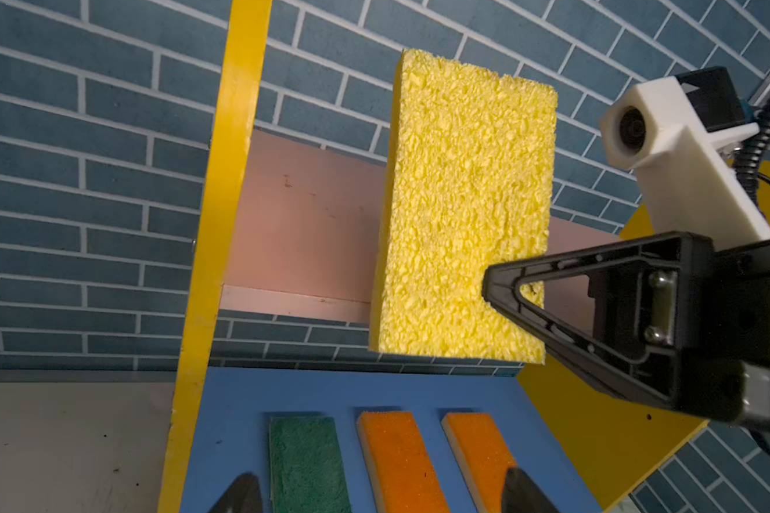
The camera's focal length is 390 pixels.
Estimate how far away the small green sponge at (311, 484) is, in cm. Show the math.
Actual span ≈ 7.1 cm
Edge pixels: (271, 487), (345, 482)
Span in pixels = √((345 − 271)² + (487 − 482)²) = 74 px
Distance = focal length × actual span ÷ span in pixels = 390 × 7.1 ÷ 74 = 37.4 cm
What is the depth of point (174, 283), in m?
0.536
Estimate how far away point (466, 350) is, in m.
0.155
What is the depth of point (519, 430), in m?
0.551
